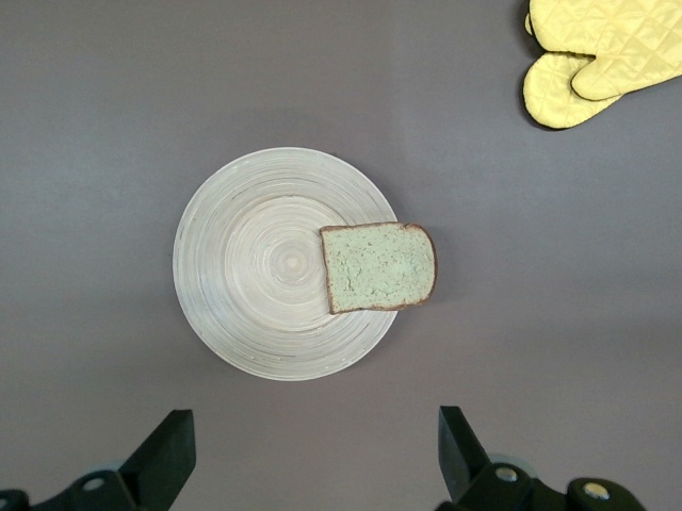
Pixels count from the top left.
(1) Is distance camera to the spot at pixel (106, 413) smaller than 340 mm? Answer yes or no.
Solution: no
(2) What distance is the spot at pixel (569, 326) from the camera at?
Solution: roughly 570 mm
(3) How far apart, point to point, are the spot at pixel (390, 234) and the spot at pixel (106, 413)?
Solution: roughly 479 mm
